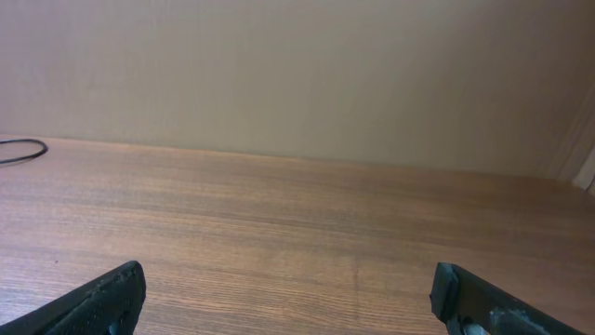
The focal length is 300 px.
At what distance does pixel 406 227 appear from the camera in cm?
43.0

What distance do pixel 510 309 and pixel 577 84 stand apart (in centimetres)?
66.5

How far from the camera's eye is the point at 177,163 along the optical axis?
1.890 ft

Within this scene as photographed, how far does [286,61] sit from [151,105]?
292 millimetres

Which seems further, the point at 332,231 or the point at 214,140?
the point at 214,140

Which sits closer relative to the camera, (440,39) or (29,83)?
(440,39)

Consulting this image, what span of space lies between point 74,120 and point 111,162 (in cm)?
17.0

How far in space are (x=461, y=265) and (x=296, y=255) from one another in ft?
0.67

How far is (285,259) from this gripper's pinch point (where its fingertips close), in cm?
27.7

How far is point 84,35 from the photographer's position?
1.839 ft

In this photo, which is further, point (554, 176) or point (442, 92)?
point (554, 176)

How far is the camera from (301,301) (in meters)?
0.31

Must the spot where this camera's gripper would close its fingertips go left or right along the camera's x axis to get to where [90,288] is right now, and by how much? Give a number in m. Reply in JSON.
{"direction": "left", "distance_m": 0.049}

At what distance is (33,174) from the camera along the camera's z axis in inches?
19.91

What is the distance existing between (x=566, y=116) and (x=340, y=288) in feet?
1.81

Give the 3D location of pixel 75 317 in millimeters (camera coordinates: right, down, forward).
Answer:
(-47, 33, 64)

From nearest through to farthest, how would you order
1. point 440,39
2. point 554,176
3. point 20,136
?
point 440,39 < point 554,176 < point 20,136

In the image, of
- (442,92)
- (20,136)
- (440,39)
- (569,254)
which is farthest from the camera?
(20,136)

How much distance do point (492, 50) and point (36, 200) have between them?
2.511ft

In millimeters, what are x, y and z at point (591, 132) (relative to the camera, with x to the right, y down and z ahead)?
(555, -64, 558)

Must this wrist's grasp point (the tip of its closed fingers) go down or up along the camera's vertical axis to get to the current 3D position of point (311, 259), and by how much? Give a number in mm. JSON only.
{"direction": "down", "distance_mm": 77}

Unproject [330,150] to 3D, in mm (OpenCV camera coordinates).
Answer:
(74, -34, 622)

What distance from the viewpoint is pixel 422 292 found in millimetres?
326

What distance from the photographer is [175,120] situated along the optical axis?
621mm

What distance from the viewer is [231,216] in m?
0.43

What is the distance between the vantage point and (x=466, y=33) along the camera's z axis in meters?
0.51

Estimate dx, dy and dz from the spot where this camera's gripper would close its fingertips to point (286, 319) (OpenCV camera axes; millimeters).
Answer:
(-7, 112, 193)
